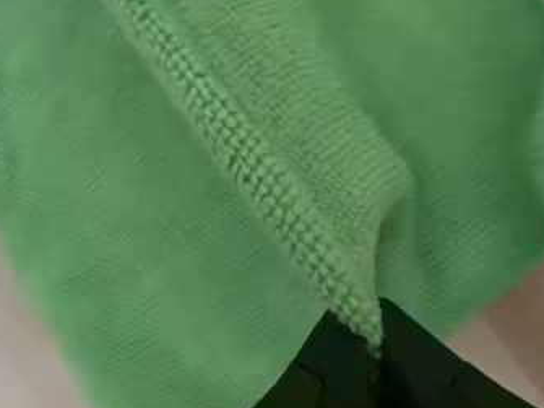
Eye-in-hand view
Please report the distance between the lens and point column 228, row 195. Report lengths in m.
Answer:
0.162 m
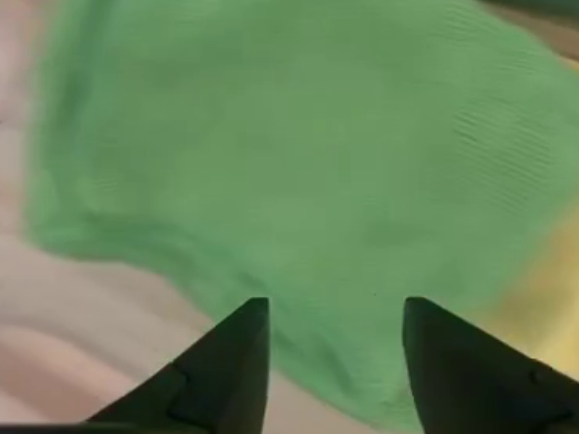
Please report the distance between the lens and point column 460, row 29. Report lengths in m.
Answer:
0.177 m
